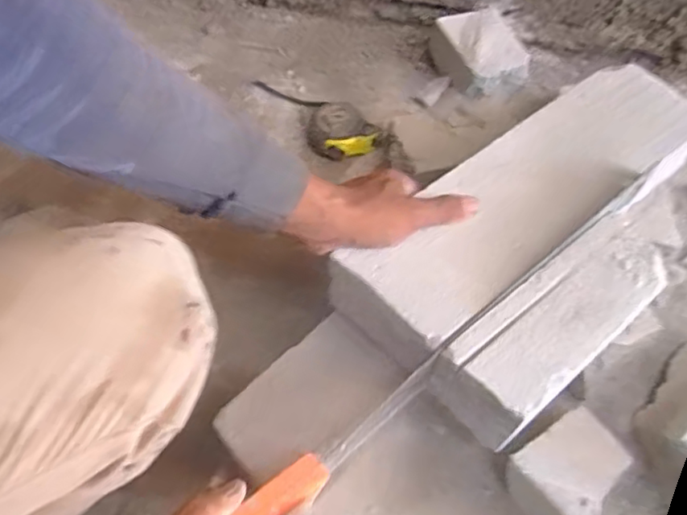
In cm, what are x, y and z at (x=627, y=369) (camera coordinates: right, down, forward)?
(31.1, 12.3, 66.0)

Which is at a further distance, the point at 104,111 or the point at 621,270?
the point at 621,270

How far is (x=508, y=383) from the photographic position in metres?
0.446

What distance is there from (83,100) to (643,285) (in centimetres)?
44.7

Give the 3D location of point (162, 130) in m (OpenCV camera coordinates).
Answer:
(-0.110, -0.077, 0.368)

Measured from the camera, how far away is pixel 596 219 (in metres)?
0.536

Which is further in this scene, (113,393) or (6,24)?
(113,393)

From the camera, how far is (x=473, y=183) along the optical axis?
546 mm

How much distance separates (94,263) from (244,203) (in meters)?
0.120

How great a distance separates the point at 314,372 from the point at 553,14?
64.3 cm

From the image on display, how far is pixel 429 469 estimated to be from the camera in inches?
23.25

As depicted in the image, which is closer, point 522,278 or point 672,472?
point 522,278

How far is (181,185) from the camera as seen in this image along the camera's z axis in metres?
0.391

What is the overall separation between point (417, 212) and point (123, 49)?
260 millimetres

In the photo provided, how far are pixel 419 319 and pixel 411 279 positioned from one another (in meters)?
0.038

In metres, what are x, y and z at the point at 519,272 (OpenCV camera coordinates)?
(0.147, 0.012, 0.506)

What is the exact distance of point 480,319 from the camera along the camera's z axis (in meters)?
0.475

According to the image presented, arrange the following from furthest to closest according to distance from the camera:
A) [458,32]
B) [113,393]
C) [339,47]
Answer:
[339,47], [458,32], [113,393]

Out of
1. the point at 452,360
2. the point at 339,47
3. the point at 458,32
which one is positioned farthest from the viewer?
the point at 339,47

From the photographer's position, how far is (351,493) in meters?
0.571

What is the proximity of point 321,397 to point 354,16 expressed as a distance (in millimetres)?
603

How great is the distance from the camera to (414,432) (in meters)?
0.607

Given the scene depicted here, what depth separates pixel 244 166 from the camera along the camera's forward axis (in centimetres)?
40.9
